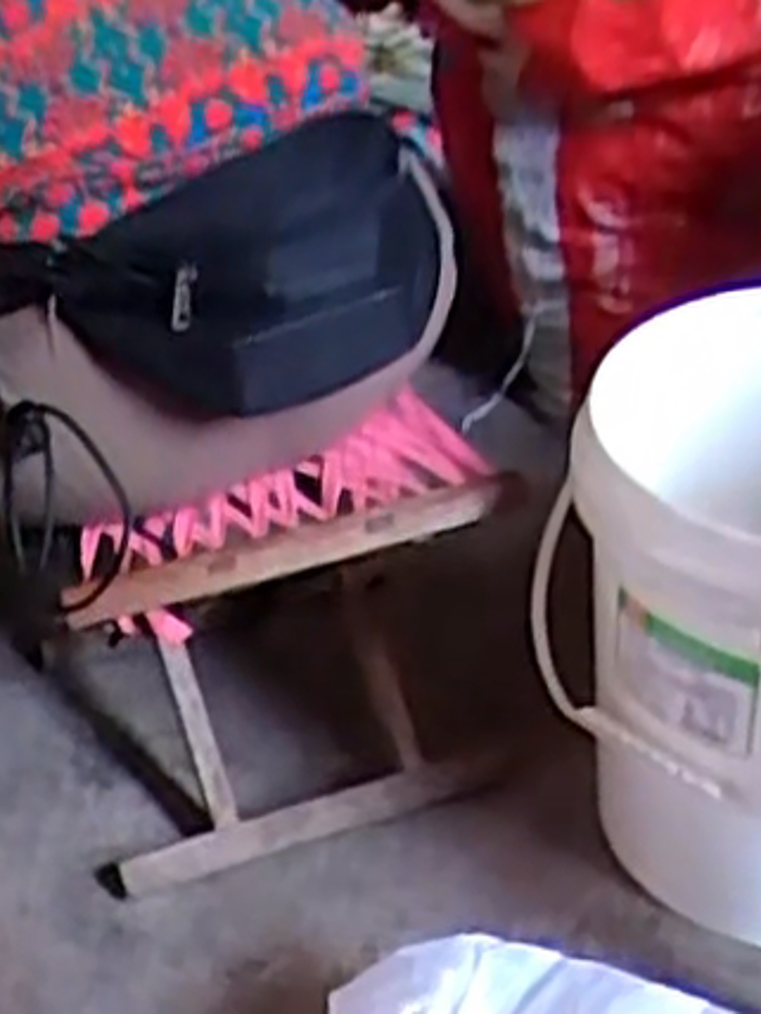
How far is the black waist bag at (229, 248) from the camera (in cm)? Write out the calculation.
Edge pixels: (99, 359), (428, 203)
True size ≈ 22.9 cm
Size in pixels = sqrt((428 - 99)^2 + (359 - 203)^2) = 364 px
Focal length ≈ 1580 px
Depth = focal length * true size / size in pixels = 1580 * 22.9 / 364 = 99.4 cm
